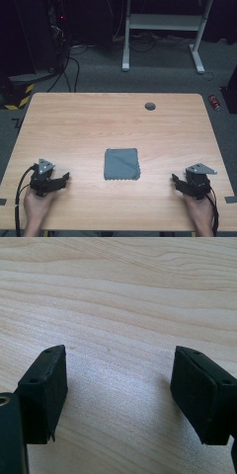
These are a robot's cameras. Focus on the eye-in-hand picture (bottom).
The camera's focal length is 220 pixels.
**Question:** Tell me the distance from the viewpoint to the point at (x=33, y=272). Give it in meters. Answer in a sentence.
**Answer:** The camera sees the point at (x=33, y=272) at a depth of 0.145 m.

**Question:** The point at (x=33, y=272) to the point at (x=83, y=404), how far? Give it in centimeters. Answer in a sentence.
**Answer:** From the point at (x=33, y=272) to the point at (x=83, y=404) it is 10.2 cm.

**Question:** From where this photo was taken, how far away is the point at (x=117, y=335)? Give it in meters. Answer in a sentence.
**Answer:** The range from the camera to the point at (x=117, y=335) is 0.123 m.

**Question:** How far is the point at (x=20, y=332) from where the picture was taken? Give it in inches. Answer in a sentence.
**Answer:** The point at (x=20, y=332) is at a depth of 4.7 in.

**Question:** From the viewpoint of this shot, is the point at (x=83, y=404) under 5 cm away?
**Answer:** No.

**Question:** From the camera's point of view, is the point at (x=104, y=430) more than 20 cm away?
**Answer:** No.

